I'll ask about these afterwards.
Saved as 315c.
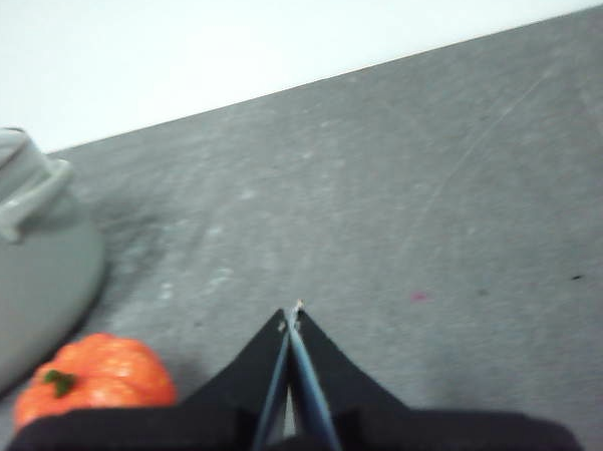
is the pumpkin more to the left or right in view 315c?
Left

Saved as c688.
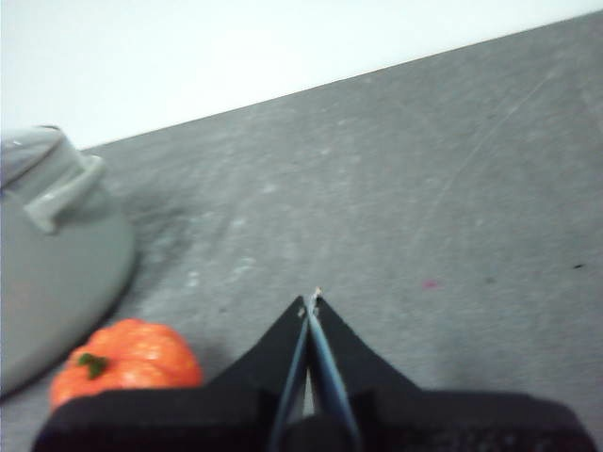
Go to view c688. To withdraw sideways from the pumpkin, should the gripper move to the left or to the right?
Right

